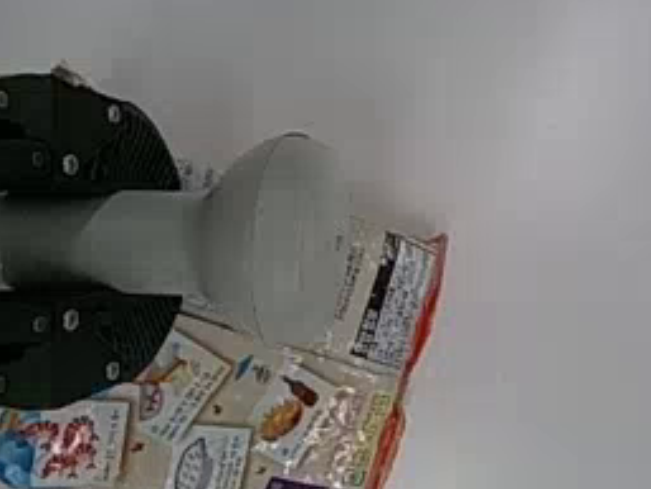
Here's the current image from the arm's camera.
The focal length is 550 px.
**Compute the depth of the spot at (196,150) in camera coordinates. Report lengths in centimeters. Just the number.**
26.5

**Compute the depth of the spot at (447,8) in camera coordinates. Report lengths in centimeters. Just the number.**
30.4

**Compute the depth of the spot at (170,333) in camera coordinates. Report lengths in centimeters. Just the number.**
21.4

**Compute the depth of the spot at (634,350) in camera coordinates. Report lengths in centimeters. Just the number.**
35.6

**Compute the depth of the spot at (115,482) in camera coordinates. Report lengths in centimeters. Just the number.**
21.6

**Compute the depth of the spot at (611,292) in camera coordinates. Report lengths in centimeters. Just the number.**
34.8

